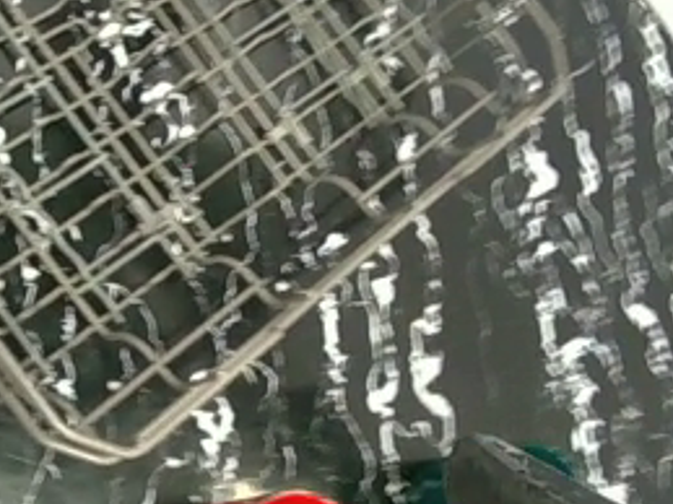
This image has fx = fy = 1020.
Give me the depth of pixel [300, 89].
Roughly 0.716 m
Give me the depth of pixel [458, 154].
Roughly 0.783 m
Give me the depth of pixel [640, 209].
Roughly 0.877 m
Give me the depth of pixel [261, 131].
Roughly 0.689 m
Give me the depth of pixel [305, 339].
Roughly 0.667 m
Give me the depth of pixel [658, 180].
Roughly 0.897 m
